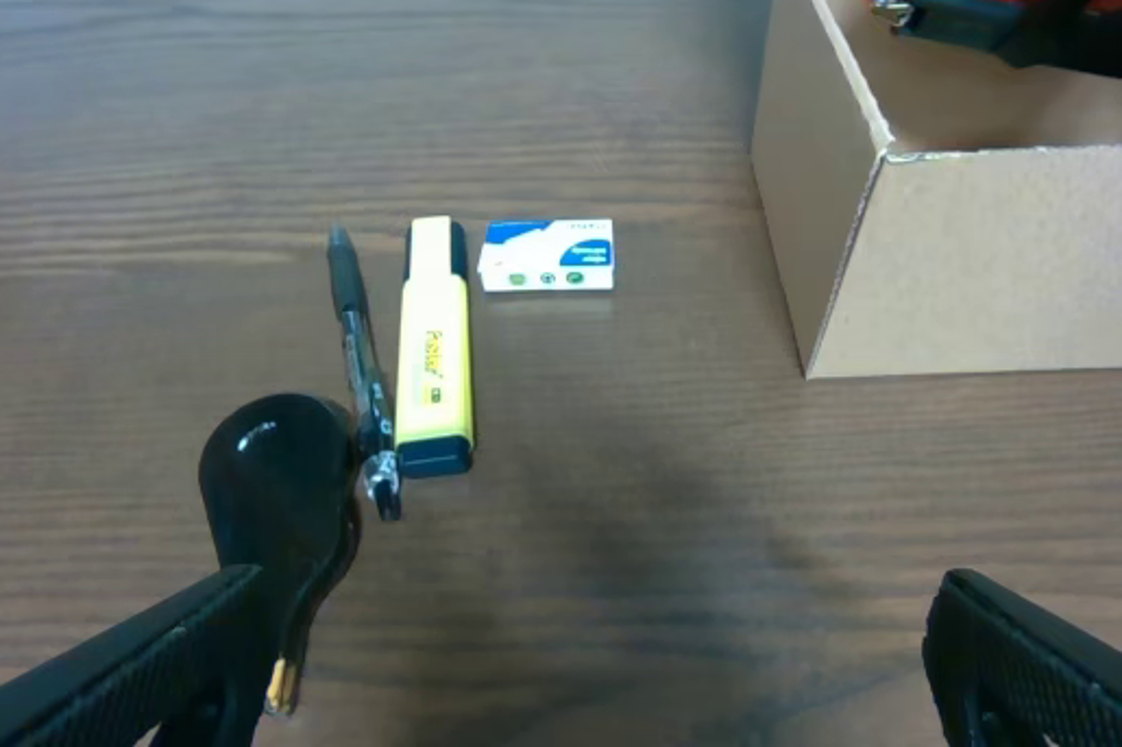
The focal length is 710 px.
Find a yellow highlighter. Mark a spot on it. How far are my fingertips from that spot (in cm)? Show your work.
Where the fingertips would meet: at (590, 606), depth ≈ 9.5 cm
Yellow highlighter: at (432, 356), depth ≈ 24.9 cm
Ahead = object depth − fingertip depth = 24.9 − 9.5 = 15.4 cm
Right of the fingertips ≈ -5.7 cm
Down from the fingertips ≈ -3.4 cm
Distance = √(ahead² + right² + down²) = √(15.4² + (-5.7)² + (-3.4)²) = 16.8 cm
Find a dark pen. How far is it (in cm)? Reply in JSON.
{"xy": [380, 478], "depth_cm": 22.5}
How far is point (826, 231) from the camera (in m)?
0.226
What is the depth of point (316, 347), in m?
0.273
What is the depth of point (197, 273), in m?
0.300
